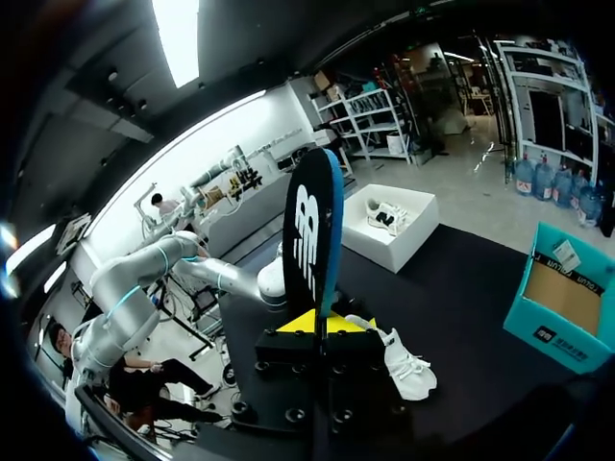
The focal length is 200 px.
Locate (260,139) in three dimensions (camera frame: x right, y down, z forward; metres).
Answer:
(-1.408, -2.226, 4.130)

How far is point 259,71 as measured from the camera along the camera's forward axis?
3.458m

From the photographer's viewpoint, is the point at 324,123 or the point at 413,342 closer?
the point at 413,342

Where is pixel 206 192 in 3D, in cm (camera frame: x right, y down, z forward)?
(-255.3, -96.3, 385.7)

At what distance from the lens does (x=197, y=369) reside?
1.503m

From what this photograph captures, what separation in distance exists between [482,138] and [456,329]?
451.4 cm

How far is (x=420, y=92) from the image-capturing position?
266.3 cm

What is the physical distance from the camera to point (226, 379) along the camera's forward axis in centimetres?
132.5

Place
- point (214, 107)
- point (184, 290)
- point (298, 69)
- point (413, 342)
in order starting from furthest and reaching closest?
point (298, 69), point (214, 107), point (184, 290), point (413, 342)

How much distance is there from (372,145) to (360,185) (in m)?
1.536

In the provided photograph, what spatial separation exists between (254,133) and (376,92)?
9.250 ft

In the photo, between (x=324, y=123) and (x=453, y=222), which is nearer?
(x=453, y=222)

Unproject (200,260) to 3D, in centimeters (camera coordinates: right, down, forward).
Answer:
(-44.5, 9.0, 64.1)

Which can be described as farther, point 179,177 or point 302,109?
point 302,109

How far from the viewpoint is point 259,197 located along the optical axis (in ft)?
7.352

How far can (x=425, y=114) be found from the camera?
114.58 inches

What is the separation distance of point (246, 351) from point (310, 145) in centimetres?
388.1

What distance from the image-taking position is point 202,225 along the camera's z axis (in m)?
3.714

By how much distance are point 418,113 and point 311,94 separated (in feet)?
9.039

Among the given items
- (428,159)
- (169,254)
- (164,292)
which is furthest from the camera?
(428,159)

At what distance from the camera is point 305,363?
7.2cm

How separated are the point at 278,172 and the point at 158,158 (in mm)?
2928

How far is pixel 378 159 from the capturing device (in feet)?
12.849
